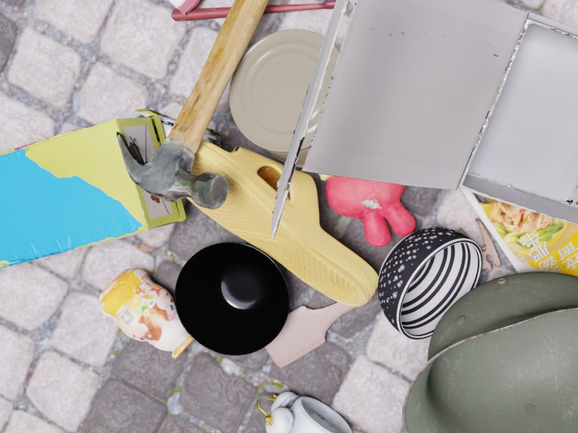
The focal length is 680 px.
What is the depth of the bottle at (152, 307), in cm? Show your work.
Opposite edges: (113, 279), (184, 350)
Physical size parallel to the image plane ≈ 11.1 cm
Size in the image = sqrt((184 - 113)^2 + (350 - 279)^2) = 100 px
Distance from the camera = focal length * physical size / size in the image = 680 * 11.1 / 100 = 75.5 cm
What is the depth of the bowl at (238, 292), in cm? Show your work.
Opposite edges: (174, 298), (289, 298)
Physical size parallel to the image plane ≈ 12.6 cm
Size in the image = 289 - 174 = 115 px
Distance from the camera = focal length * physical size / size in the image = 680 * 12.6 / 115 = 74.5 cm
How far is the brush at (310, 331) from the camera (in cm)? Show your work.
Opposite edges: (338, 302), (280, 368)
Physical size parallel to the image plane ≈ 9.8 cm
Size in the image = sqrt((338 - 280)^2 + (368 - 302)^2) = 88 px
Distance from the camera = focal length * physical size / size in the image = 680 * 9.8 / 88 = 75.7 cm
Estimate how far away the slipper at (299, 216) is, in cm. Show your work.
Opposite edges: (195, 154), (377, 277)
Physical size parallel to the image plane ≈ 22.9 cm
Size in the image = sqrt((377 - 195)^2 + (277 - 154)^2) = 220 px
Distance from the camera = focal length * physical size / size in the image = 680 * 22.9 / 220 = 70.8 cm
